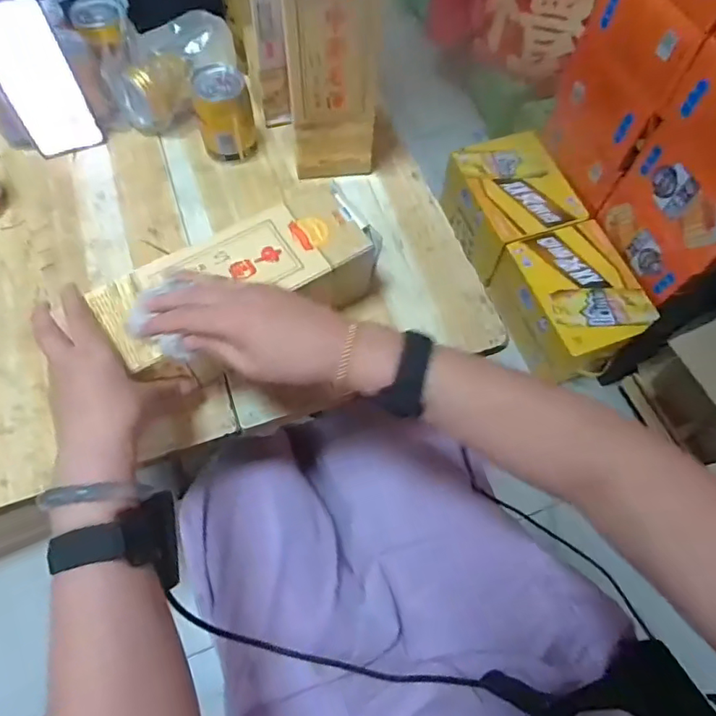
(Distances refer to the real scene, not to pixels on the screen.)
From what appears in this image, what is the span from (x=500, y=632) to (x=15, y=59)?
766 millimetres

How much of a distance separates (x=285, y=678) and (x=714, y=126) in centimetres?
94.9

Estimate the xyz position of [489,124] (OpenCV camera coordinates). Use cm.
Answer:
(34.9, -61.8, 138.9)

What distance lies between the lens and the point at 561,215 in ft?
3.73

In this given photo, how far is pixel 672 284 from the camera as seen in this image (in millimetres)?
998

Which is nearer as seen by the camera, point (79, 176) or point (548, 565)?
point (548, 565)

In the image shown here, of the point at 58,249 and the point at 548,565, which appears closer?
the point at 548,565

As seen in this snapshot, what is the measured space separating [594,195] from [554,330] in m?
0.32

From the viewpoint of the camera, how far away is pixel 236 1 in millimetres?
624

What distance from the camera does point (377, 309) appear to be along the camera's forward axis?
0.57 m

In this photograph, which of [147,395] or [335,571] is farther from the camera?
[335,571]

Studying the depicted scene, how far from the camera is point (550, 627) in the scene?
502 millimetres

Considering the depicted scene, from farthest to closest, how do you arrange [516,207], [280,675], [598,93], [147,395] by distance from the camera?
[516,207]
[598,93]
[280,675]
[147,395]

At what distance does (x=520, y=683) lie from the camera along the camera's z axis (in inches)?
18.12

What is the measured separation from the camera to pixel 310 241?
489 millimetres

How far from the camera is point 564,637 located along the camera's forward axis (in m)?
0.49

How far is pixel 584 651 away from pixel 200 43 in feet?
2.43

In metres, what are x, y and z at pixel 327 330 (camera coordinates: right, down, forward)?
(-0.023, -0.022, 0.410)

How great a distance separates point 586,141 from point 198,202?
822 millimetres

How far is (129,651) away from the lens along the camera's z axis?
12.13 inches

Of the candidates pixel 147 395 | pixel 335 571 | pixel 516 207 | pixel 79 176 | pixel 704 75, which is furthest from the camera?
pixel 516 207

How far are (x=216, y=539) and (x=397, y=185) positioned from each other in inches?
18.39

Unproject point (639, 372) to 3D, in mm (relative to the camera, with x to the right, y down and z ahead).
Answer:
(569, 28, 1063)
